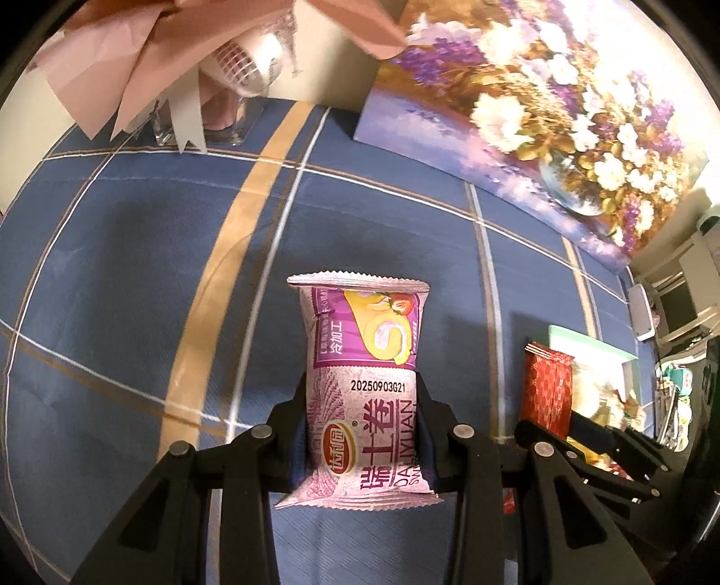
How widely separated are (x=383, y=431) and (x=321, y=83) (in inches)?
15.22

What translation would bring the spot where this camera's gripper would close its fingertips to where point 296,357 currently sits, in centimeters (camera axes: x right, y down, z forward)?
(-3.9, -0.5, 3.8)

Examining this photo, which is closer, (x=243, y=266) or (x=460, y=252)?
(x=243, y=266)

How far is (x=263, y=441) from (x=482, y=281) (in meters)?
0.233

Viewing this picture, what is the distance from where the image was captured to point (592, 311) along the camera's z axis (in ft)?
0.983

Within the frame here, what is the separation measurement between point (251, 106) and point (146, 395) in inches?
11.72

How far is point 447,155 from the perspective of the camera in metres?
0.280

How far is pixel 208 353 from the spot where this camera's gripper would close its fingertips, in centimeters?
9.6

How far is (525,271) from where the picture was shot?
272mm

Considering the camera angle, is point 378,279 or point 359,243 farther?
point 359,243

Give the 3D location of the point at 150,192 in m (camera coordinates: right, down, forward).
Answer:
(-0.187, -0.104, 0.179)

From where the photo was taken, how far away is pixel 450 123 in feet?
0.808

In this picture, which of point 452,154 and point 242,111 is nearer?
point 242,111

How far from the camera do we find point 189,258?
171 mm

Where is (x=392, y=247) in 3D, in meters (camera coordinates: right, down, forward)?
(0.028, -0.051, 0.225)

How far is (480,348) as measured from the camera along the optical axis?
0.212 meters

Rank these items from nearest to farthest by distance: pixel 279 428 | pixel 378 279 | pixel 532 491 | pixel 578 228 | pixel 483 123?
pixel 532 491 < pixel 279 428 < pixel 378 279 < pixel 483 123 < pixel 578 228

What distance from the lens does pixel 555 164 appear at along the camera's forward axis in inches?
10.15

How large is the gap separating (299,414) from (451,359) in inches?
5.67

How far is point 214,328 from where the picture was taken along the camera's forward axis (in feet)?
0.522

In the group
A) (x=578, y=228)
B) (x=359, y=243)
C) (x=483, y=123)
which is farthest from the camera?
(x=578, y=228)

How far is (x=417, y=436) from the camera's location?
0.088 meters

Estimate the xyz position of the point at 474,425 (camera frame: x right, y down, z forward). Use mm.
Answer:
(87, 88, 184)

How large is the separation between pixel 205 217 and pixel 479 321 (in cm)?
24.4

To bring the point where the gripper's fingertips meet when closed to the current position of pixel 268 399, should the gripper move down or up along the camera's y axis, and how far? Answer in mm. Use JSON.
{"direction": "down", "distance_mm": 19}

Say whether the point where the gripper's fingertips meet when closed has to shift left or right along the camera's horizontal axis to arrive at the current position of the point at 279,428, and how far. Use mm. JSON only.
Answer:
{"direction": "left", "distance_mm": 25}

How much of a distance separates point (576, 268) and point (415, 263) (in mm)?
307
